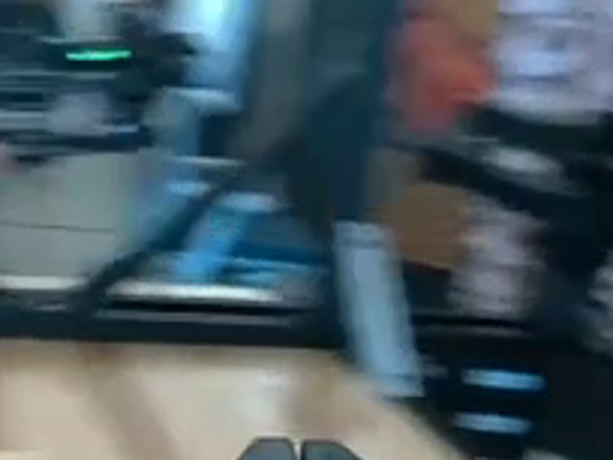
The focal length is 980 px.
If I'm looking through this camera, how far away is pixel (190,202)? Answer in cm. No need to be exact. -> 79 centimeters.
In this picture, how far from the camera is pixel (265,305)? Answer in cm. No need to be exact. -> 86 centimeters.
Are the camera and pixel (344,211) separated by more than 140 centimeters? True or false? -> False.
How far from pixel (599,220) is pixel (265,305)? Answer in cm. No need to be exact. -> 32 centimeters.
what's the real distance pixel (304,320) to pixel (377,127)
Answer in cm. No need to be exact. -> 17 centimeters.
